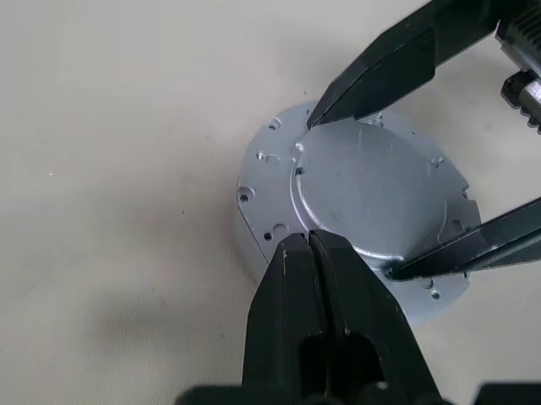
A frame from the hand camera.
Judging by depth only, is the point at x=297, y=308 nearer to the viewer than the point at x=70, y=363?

Yes

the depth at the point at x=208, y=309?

4.7 in

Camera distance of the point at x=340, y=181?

4.9 in

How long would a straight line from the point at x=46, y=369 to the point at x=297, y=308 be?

3.6 in

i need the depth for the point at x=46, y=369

4.0 in

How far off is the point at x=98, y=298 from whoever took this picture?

4.5 in

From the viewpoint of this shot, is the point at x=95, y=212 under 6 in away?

Yes

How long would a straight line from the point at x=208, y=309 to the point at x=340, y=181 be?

2.6 in

